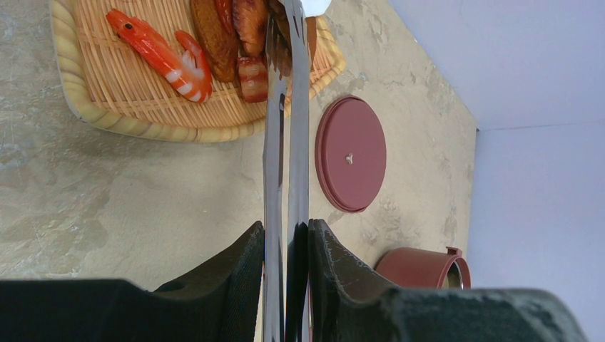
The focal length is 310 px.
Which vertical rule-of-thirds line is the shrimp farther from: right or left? right
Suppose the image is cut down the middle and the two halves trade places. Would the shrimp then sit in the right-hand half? yes
